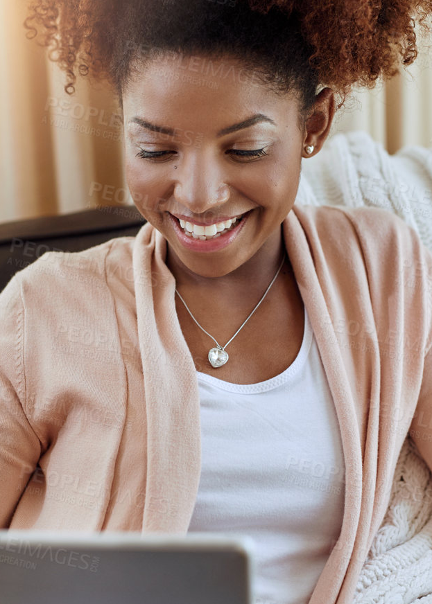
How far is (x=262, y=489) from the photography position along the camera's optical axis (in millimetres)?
931

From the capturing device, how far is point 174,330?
3.19 feet

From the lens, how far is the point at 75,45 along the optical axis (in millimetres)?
1055

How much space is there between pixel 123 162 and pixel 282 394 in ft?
2.38

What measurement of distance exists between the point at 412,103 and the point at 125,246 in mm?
755

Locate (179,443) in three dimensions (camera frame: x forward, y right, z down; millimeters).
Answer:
(905, -35, 137)

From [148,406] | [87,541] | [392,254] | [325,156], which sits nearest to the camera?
[87,541]

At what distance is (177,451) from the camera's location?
901 mm

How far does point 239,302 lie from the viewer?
1047mm

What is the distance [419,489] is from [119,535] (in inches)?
21.7

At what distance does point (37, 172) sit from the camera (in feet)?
5.13

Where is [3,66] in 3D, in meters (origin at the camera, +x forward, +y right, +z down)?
(1.51, -0.33, -0.36)

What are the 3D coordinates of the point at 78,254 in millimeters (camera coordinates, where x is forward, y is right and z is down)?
(1056, -151, -51)

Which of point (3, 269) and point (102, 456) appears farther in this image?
point (3, 269)

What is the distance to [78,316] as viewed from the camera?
38.8 inches

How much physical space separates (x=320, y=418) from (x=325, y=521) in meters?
0.11

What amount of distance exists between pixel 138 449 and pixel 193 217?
9.1 inches

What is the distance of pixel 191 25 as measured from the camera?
0.90 m

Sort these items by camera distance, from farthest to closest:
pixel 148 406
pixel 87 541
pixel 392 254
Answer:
pixel 392 254 → pixel 148 406 → pixel 87 541

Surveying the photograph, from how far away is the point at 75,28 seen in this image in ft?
3.41

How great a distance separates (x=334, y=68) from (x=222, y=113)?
0.58ft

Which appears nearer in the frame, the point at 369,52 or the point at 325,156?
the point at 369,52
